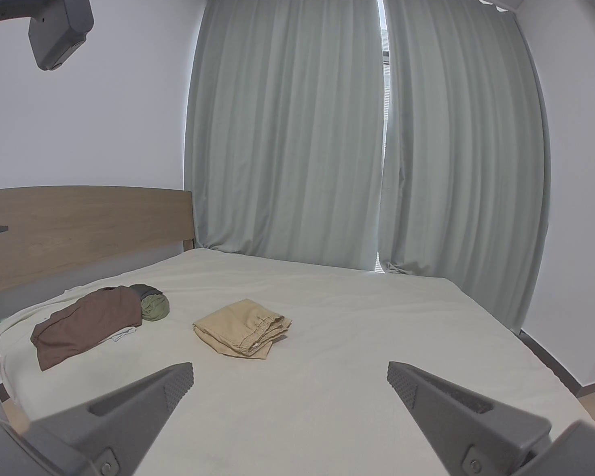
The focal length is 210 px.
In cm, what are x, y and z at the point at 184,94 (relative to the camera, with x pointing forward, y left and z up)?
(144.9, 92.6, 123.5)

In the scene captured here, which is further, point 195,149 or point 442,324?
point 195,149

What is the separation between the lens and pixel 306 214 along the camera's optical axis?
4.753ft

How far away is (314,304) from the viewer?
0.83 meters

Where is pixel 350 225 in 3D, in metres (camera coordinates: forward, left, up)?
(1.421, -0.362, 0.086)

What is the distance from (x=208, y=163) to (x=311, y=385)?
1.63 meters

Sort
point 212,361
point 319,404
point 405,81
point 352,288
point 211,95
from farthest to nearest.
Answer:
1. point 211,95
2. point 405,81
3. point 352,288
4. point 212,361
5. point 319,404

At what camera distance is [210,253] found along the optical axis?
4.926 ft

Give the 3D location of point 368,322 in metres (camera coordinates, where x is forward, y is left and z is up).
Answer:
(0.695, -0.257, -0.297)

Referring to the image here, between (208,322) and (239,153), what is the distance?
128.5 centimetres

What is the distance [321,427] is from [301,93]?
173.0cm

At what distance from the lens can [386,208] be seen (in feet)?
4.37

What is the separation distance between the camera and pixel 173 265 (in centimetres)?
114.5

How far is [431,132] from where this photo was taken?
3.810ft

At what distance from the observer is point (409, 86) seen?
1.15 m

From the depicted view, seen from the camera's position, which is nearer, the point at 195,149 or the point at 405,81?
the point at 405,81

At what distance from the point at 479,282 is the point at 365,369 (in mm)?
1355

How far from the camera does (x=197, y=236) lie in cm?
163.0

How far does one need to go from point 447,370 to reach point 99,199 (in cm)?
161.2

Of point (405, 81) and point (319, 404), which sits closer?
point (319, 404)

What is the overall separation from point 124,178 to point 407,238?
185.4 cm

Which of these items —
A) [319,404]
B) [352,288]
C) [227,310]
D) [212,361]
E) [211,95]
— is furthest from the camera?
[211,95]

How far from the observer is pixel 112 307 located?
52.3 cm
